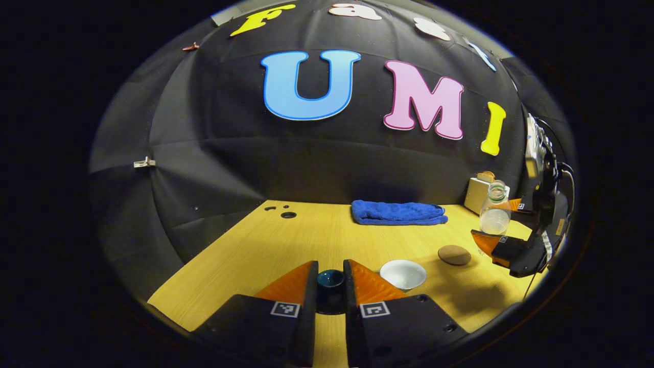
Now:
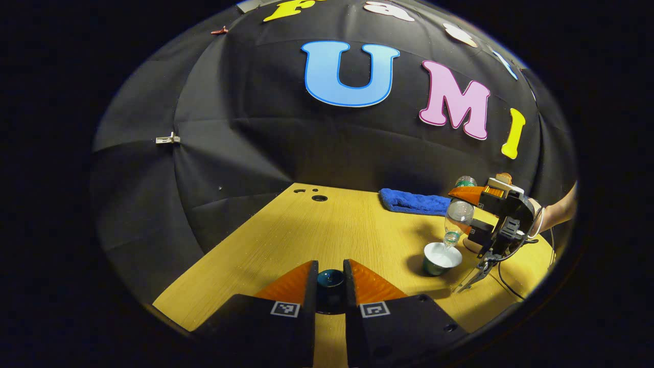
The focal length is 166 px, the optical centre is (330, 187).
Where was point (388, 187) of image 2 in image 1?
[360, 199]
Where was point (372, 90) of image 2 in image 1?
[332, 100]
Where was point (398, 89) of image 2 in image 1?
[360, 95]
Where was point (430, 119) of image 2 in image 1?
[397, 124]
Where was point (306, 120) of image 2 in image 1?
[269, 137]
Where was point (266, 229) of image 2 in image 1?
[232, 248]
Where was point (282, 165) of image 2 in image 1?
[252, 183]
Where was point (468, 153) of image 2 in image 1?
[443, 155]
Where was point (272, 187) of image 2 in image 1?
[245, 206]
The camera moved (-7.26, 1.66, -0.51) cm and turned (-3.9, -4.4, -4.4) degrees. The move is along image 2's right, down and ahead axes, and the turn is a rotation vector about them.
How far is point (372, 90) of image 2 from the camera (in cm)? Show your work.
Same point in image 1: (332, 100)
Lens distortion: too large to triangulate
Depth ≈ 45.0 cm
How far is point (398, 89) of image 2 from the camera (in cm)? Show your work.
Same point in image 1: (360, 95)
Lens distortion: too large to triangulate
Depth ≈ 43.8 cm
